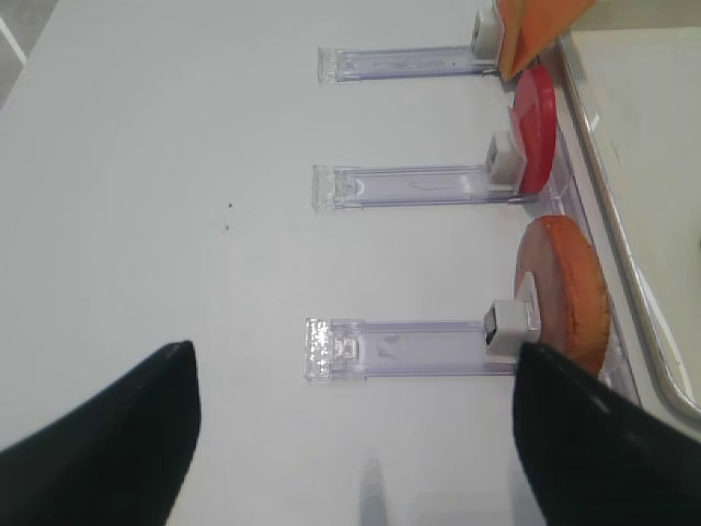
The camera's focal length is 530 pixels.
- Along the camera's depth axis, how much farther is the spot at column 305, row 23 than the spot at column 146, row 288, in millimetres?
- 147 millimeters
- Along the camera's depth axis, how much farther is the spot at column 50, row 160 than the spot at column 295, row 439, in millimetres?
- 130 millimeters
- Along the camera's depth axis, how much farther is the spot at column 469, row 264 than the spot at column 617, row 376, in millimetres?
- 50 millimeters
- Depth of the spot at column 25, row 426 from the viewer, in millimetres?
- 316 millimeters
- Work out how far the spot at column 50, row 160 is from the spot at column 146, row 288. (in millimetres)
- 157 millimeters
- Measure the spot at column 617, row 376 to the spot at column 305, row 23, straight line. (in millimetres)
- 398 millimeters
